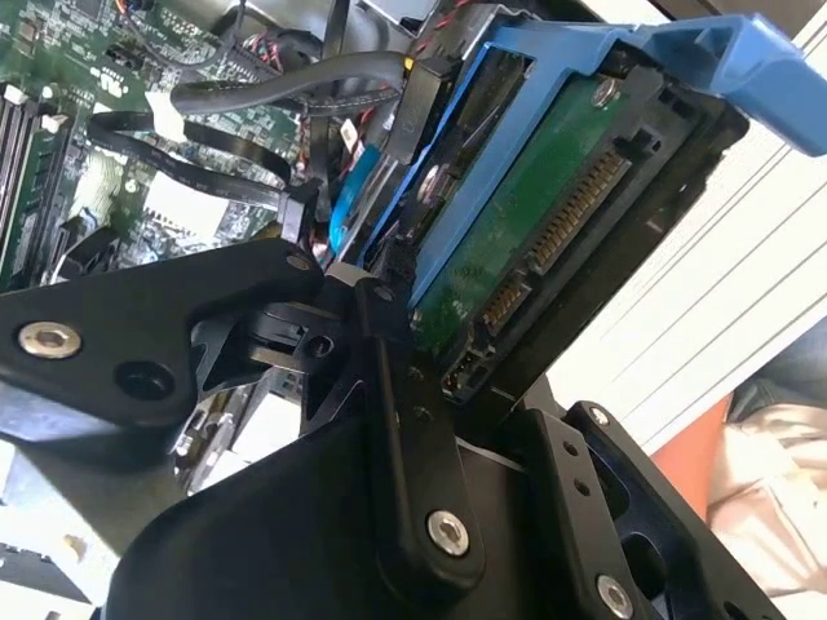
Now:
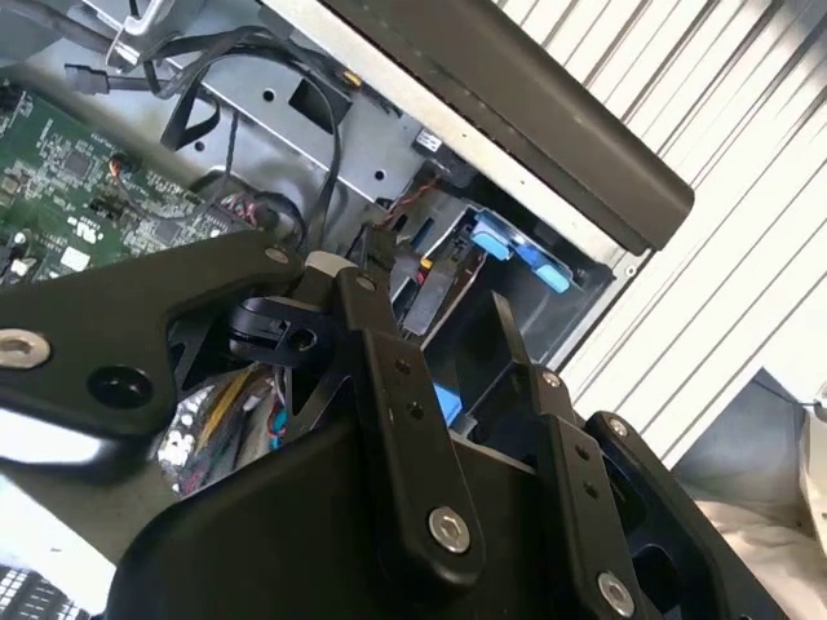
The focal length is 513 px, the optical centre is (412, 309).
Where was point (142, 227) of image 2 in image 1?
[165, 78]
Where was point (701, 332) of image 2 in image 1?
out of view
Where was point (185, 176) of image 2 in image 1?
[204, 15]
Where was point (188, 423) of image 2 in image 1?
hidden
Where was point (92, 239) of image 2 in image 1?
[118, 93]
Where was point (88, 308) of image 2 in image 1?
on the gripper
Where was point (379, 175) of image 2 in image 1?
out of view
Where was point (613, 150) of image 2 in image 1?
out of view
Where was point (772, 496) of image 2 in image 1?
out of view
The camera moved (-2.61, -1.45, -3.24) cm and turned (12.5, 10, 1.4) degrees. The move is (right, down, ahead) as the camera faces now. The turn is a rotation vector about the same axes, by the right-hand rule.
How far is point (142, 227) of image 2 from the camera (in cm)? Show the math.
Same point in image 1: (165, 78)
Lens distortion: small
Without the rotation = (165, 78) rotated by (-12.5, -10, -1.4) degrees = (62, 193)
Disparity in x = 62 − 142 = -80 px
Pixels from centre = 62 − 412 = -350 px
Depth = (focal length × move right − pixels from centre × move ahead) ÷ disparity = (513 × (-2.61) − (-350) × (-3.24)) ÷ (-80) = (-1338.93 − 1134) ÷ (-80) = -2472.93 ÷ (-80) = 30.9 cm
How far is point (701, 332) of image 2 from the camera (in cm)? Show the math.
Same point in image 1: out of view, so can't triangulate
Depth by eye ≈ 43.0 cm
